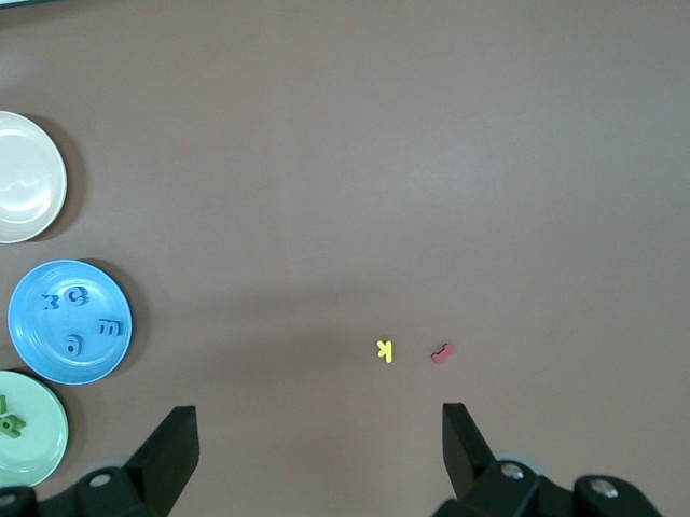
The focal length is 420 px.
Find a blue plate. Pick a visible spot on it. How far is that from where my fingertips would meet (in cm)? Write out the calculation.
Where the fingertips would meet: pixel (319, 411), depth ≈ 16.4 cm
Blue plate: pixel (68, 315), depth ≈ 66.3 cm
Forward = object depth − fingertip depth = 66.3 − 16.4 = 49.9 cm
Right of the fingertips ≈ -43.6 cm
Down from the fingertips ≈ 2.8 cm
Straight-line distance = √(forward² + right² + down²) = √(49.9² + (-43.6)² + 2.8²) = 66.3 cm
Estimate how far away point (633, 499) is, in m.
0.091
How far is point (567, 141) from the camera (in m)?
0.595
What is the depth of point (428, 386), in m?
0.643
